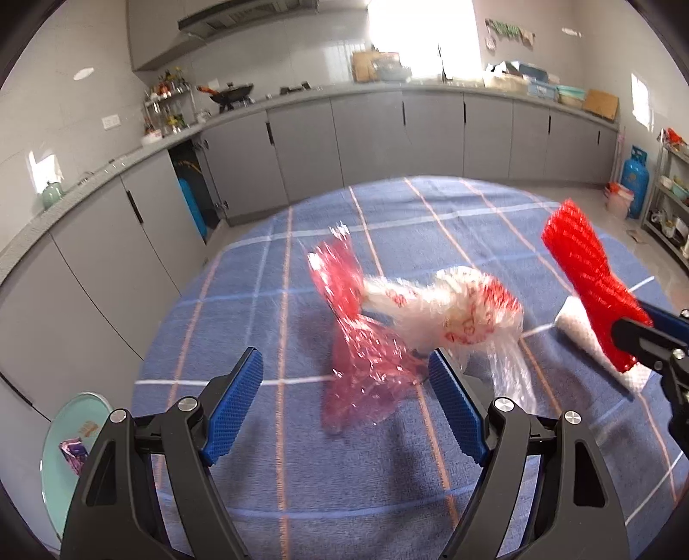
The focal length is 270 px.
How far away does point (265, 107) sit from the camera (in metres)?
1.256

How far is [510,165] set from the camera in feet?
5.206

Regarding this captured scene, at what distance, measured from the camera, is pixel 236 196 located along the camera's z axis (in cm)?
161.1

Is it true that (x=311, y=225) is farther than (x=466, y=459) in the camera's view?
Yes

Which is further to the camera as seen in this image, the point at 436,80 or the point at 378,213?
the point at 436,80

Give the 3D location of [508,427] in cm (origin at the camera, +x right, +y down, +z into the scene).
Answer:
(4.8, 4.2, 5.8)

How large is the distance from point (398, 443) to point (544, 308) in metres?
0.168

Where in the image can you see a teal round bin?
(65, 452)

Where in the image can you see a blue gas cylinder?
[637, 181]

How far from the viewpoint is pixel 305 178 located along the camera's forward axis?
5.244 ft

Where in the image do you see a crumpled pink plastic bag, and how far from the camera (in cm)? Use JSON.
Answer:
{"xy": [366, 388], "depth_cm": 14.6}

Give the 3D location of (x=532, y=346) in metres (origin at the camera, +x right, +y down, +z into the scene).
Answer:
(0.142, 0.048, 0.160)

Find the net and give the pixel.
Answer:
(581, 267)

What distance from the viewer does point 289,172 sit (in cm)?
155.9

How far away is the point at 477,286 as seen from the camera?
0.141 metres

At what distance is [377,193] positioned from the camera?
369 millimetres

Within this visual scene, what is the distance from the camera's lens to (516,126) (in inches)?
53.97

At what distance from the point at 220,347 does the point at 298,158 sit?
155.9cm

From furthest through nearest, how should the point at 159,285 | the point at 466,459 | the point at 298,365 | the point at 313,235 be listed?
the point at 159,285
the point at 313,235
the point at 298,365
the point at 466,459

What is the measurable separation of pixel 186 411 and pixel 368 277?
0.199 meters

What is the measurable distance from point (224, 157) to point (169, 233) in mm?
701
